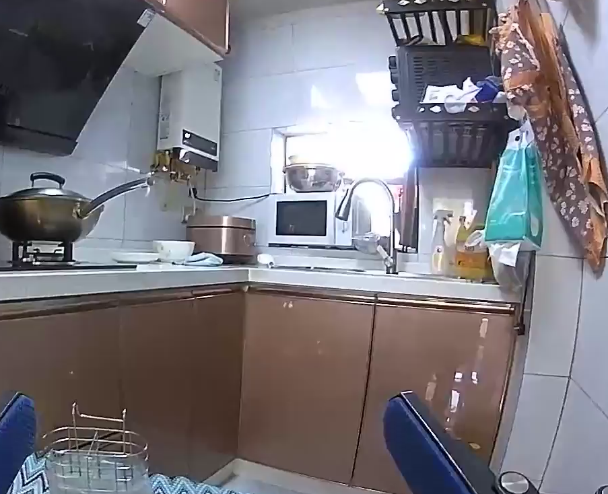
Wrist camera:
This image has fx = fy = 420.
Question: How far off is the spot at (221,492) from whoever took this picture? A rough figure will do. Reply in plain English.
Answer: That's 0.6 m.

Question: Estimate the camera's range to the spot at (240,139). A rough figure will do. Reply in plain English.
Answer: Roughly 2.1 m from the viewpoint.

Question: Q: distance between the spot at (455,42) and the spot at (240,139)? A rough figure will do. Reply in plain English.
Answer: Around 1.2 m, point to point.

